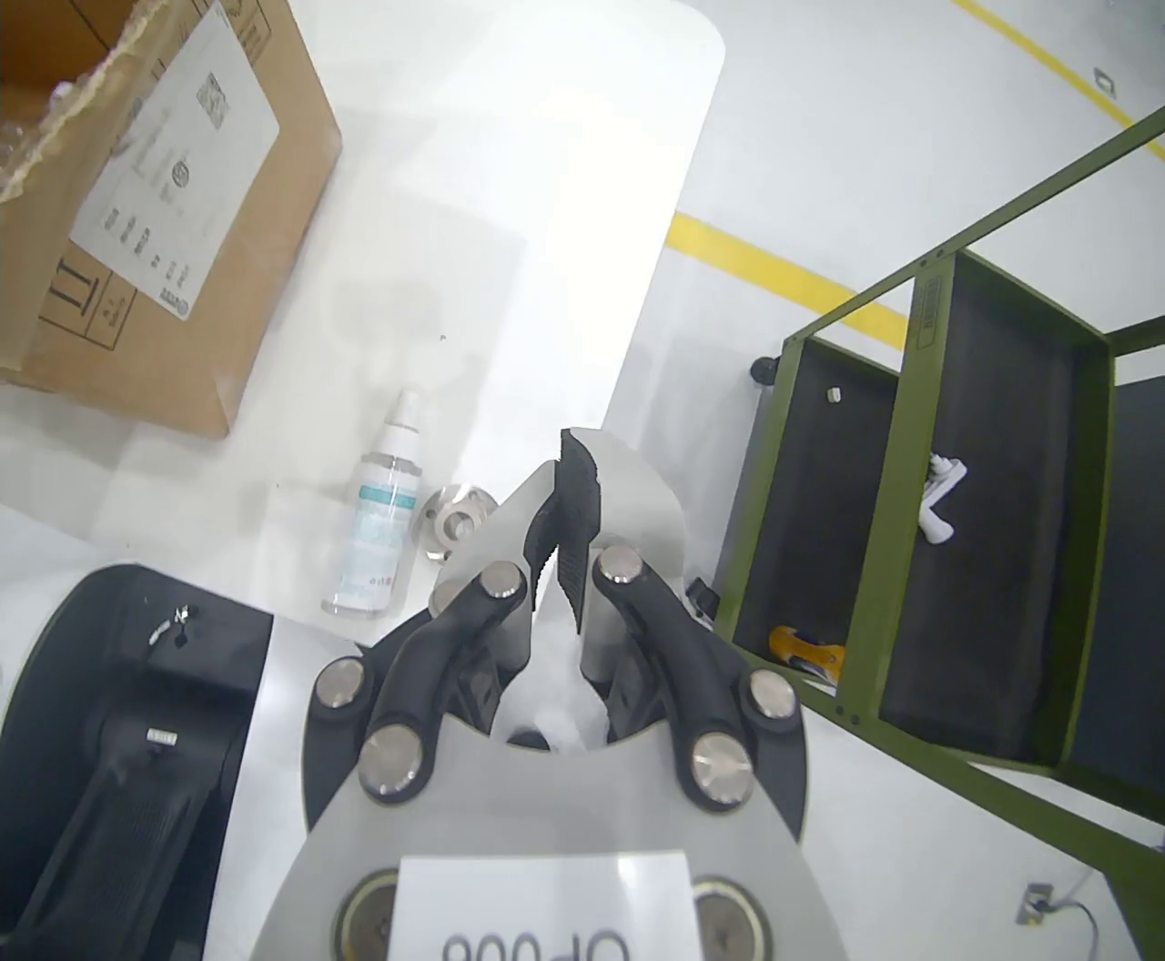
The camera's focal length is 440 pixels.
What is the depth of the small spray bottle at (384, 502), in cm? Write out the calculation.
Actual size: about 14.0 cm
Edges: (356, 611), (413, 392)
Size in pixels = sqrt((413 - 356)^2 + (611 - 392)^2) = 226 px
Depth = focal length * actual size / size in pixels = 440 * 14.0 / 226 = 27.3 cm
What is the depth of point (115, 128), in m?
0.142
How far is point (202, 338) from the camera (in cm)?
22.9
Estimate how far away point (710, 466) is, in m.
1.016
